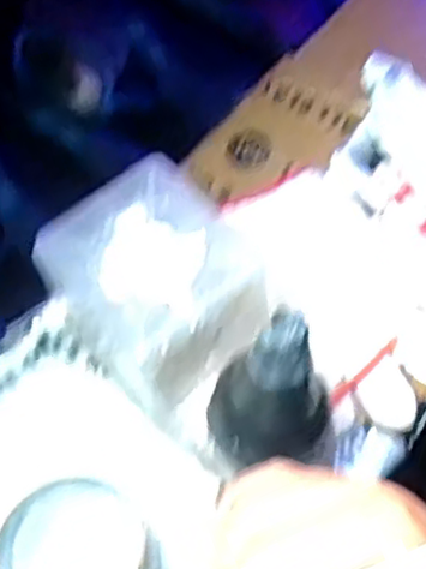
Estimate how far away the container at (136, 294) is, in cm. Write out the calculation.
Opposite edges: (84, 198), (230, 357)
True size ≈ 13.2 cm
Size in pixels = √((230 - 84)² + (357 - 198)²) = 216 px
Focal length ≈ 850 px
Distance = focal length · true size / size in pixels = 850 · 13.2 / 216 = 51.9 cm
